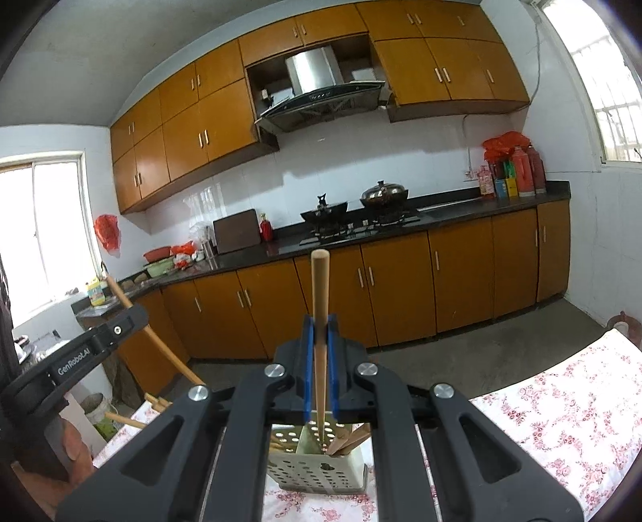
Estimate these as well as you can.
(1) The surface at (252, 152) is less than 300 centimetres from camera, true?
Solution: yes
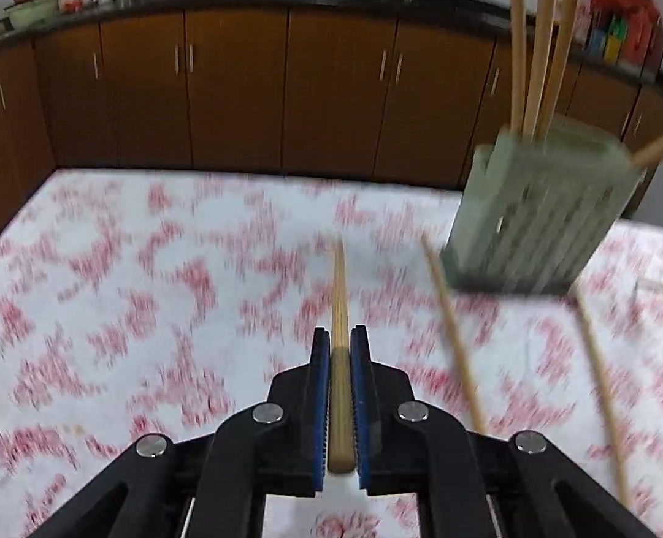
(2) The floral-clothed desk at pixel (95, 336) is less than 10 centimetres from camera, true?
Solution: no
